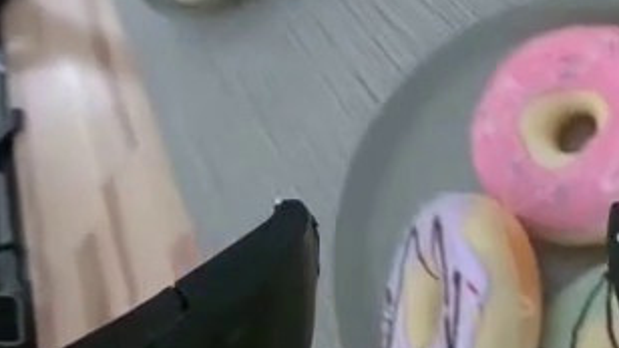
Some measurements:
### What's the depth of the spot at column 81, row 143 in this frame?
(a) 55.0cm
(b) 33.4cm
a

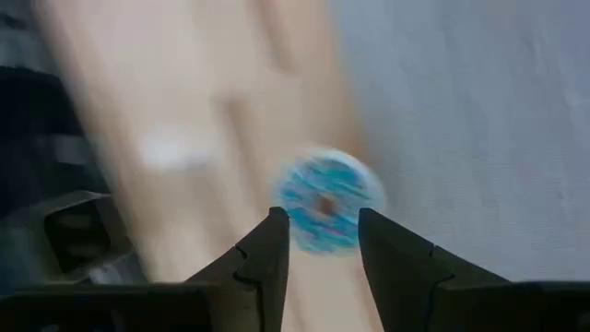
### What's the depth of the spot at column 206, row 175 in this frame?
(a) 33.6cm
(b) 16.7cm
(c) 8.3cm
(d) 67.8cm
b

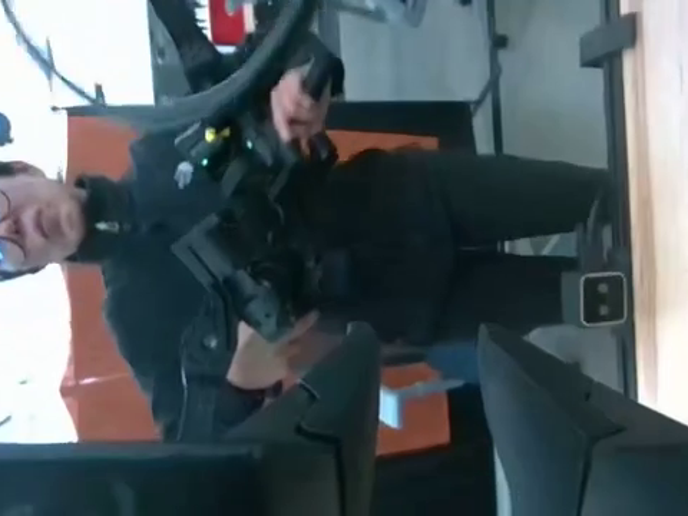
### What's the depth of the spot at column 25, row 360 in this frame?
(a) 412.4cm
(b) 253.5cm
b

